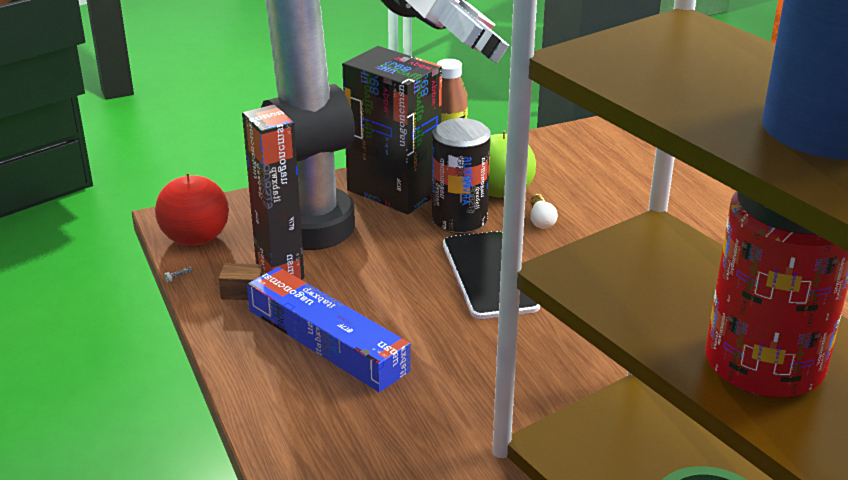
The image puts the box near (392, 126) at a depth of 4.4 ft.
The image puts the bulb near (542, 212) at a depth of 4.4 ft.
The image puts the spot at pixel (512, 98) at a depth of 2.7 ft.
The image puts the phone near (481, 273) at a depth of 4.1 ft.
The image puts the jar near (774, 303) at a depth of 2.4 ft.
The image puts the spot at pixel (841, 136) at a depth of 2.2 ft.
